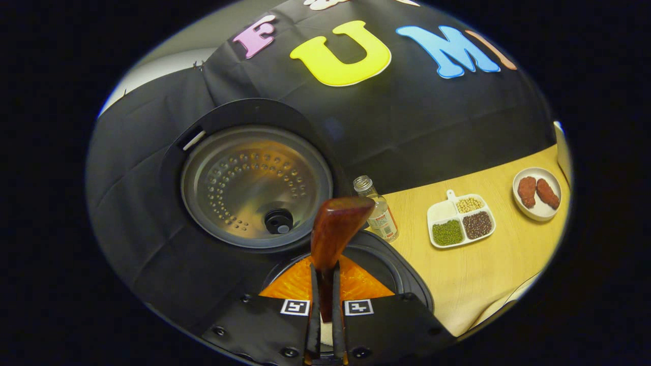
Say which is nearer to the lens: the spot at pixel x=358, y=69 or the spot at pixel x=265, y=244. Use a full sentence.
Of the spot at pixel x=265, y=244 and the spot at pixel x=358, y=69, the one nearer the lens is the spot at pixel x=265, y=244.
Range to the spot at pixel x=363, y=287? Use a full sentence.
The spot at pixel x=363, y=287 sits 3 in from the camera.
So how far away from us is the spot at pixel x=439, y=204 in this picture? Use a full sentence.
The depth of the spot at pixel x=439, y=204 is 15 in.
From the camera's point of view, which is nearer: the spot at pixel x=315, y=282 or the spot at pixel x=451, y=226? Use a full sentence.
Looking at the spot at pixel x=315, y=282 and the spot at pixel x=451, y=226, the camera sits closer to the spot at pixel x=315, y=282.
So is the spot at pixel x=383, y=163 further from the camera than 10 in, would you say? (Y/N)
Y
